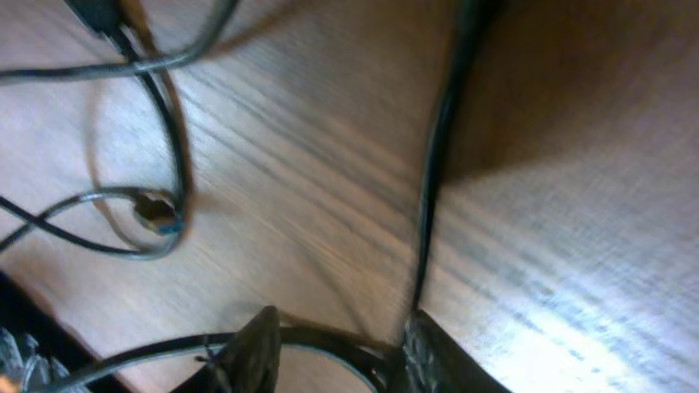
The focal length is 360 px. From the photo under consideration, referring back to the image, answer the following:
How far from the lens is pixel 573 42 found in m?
0.085

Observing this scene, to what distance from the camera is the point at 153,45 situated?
0.492 feet

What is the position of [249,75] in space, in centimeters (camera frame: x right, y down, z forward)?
(-3.6, -4.5, 13.3)

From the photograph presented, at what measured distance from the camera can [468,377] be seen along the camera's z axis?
2.35 inches

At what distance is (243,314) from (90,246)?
0.453ft

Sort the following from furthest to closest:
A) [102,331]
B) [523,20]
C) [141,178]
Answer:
1. [102,331]
2. [141,178]
3. [523,20]

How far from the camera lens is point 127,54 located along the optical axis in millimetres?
154

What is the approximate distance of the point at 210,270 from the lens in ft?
0.634

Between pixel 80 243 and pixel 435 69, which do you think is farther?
pixel 80 243

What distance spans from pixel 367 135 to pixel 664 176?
0.080 m

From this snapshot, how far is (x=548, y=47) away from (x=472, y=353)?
0.350ft

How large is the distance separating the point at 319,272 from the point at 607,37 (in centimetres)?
12.5

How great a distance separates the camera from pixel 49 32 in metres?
0.180

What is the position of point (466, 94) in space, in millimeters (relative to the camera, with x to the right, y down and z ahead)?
(34, -29, 100)

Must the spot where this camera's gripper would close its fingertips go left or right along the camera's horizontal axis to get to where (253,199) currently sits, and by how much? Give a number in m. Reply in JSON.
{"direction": "left", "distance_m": 0.041}

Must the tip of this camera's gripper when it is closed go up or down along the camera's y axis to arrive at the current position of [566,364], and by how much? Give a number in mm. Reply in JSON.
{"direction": "down", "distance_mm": 21}

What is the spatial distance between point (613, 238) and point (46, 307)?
0.470 m

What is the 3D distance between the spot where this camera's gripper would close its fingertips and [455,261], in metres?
0.048

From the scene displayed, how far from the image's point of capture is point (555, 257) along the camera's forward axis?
0.347 ft

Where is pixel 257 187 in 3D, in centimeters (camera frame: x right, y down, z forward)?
(-3.8, -0.4, 15.3)

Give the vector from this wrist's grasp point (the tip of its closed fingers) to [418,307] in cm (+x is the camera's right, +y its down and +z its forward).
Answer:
(2.8, 0.8, 4.2)

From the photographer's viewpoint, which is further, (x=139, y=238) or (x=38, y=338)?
(x=38, y=338)

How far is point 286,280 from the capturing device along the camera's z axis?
16.7cm

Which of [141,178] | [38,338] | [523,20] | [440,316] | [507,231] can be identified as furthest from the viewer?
[38,338]

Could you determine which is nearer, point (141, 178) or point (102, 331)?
point (141, 178)

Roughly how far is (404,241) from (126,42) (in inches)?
5.72

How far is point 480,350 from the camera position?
0.131 meters
